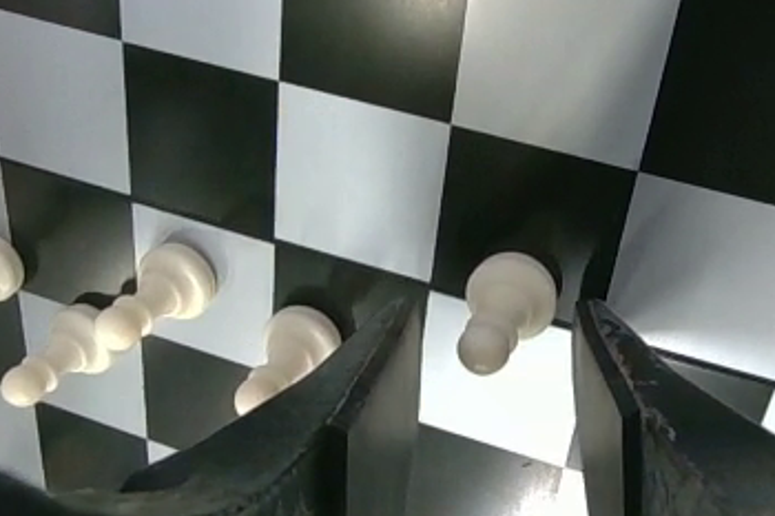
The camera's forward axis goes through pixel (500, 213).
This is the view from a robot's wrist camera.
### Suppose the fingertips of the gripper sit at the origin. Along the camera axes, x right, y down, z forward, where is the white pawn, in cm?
(0.2, -0.5, -0.5)

